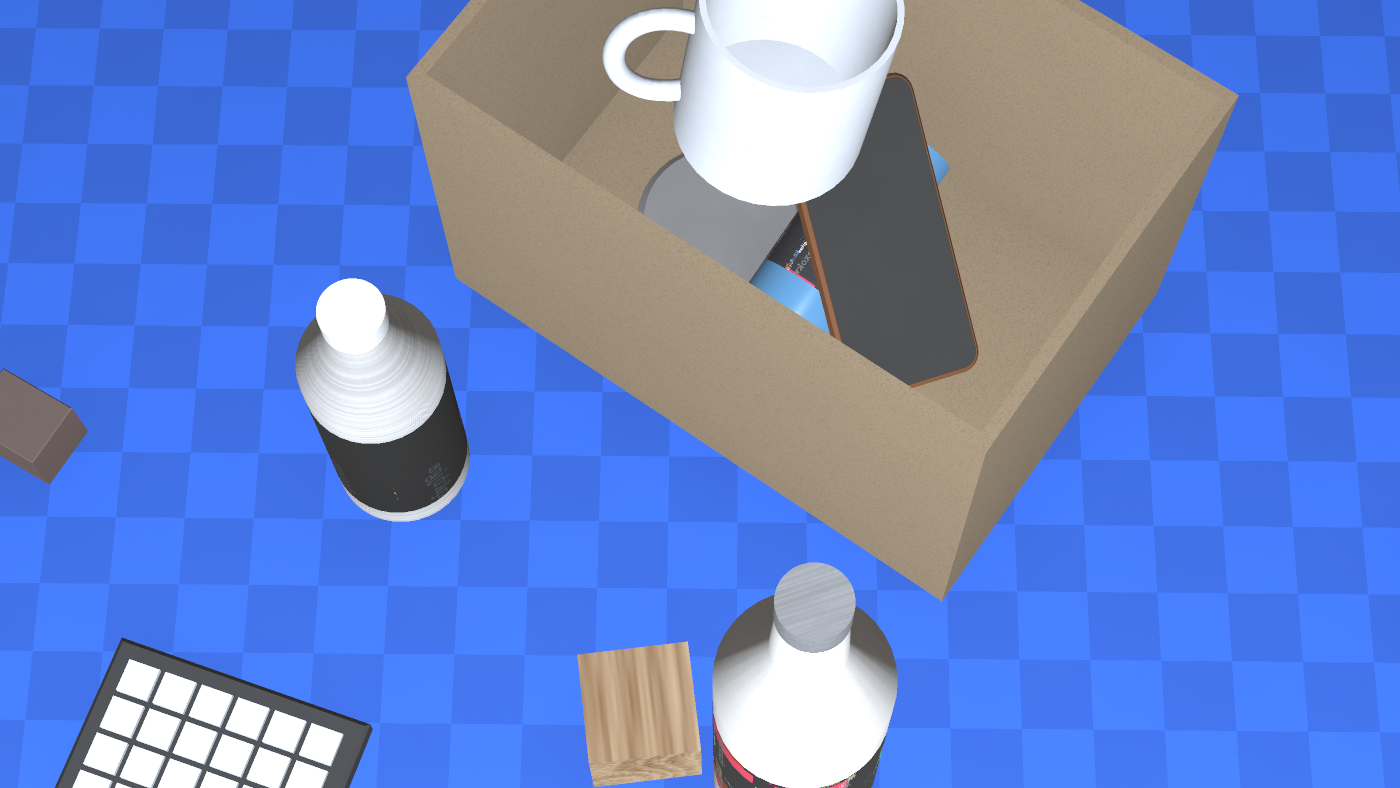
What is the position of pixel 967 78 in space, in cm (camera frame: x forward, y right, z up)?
(121.2, 12.9, 15.2)

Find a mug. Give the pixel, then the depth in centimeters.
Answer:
(756, 113), 106.7 centimeters

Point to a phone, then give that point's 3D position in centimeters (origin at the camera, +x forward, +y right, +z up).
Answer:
(891, 252), at (117.7, 9.0, 6.6)

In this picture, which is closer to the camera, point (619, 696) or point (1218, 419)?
point (619, 696)

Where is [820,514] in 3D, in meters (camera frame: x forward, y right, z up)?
(1.241, 0.059, -0.059)

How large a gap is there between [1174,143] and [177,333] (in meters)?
0.512

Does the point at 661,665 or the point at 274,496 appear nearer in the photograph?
the point at 661,665

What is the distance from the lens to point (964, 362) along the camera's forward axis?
1.190 m

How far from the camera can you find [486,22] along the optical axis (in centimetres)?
111.8

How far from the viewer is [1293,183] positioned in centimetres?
131.2

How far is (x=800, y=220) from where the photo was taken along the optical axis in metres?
1.227

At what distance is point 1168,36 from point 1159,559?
0.293 m

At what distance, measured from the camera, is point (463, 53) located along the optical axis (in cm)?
111.5

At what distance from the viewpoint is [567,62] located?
4.061ft

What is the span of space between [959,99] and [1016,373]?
0.143 metres

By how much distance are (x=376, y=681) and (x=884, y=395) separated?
324 millimetres

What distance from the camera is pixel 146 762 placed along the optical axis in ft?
3.908

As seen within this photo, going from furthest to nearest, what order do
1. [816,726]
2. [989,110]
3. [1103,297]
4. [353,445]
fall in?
[989,110], [353,445], [1103,297], [816,726]

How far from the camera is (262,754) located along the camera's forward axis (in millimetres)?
1192
